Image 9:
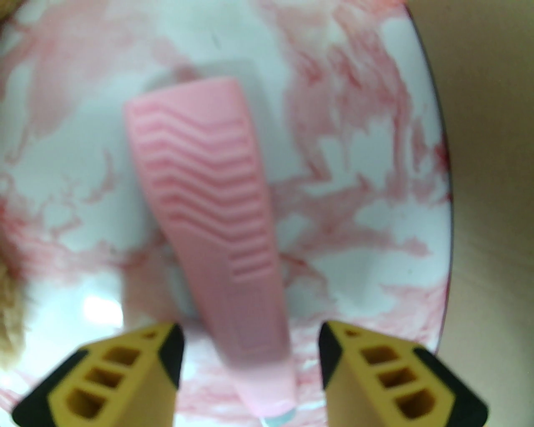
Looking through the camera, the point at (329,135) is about 0.09 m away.
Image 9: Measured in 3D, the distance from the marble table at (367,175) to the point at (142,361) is 0.10 m.
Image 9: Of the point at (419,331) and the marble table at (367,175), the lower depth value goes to the marble table at (367,175).
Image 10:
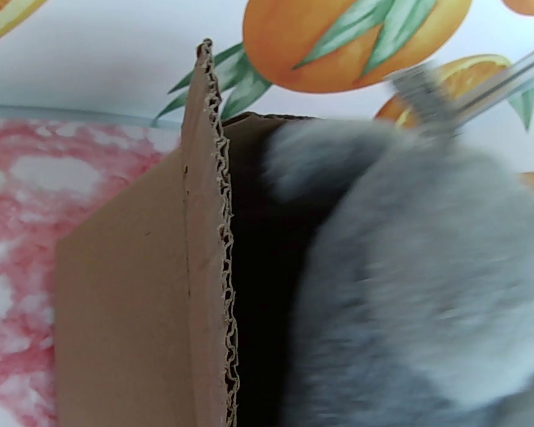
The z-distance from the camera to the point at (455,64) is 0.50 m.
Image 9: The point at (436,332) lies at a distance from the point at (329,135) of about 0.14 m.
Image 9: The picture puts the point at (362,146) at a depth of 0.09 m.
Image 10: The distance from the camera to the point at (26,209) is 0.30 m.
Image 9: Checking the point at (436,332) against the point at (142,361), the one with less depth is the point at (142,361).
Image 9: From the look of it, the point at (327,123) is 0.09 m from the camera.
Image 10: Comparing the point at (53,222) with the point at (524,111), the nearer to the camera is the point at (53,222).
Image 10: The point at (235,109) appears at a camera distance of 0.49 m.
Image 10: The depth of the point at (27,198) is 0.31 m.
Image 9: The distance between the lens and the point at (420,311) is 0.11 m.
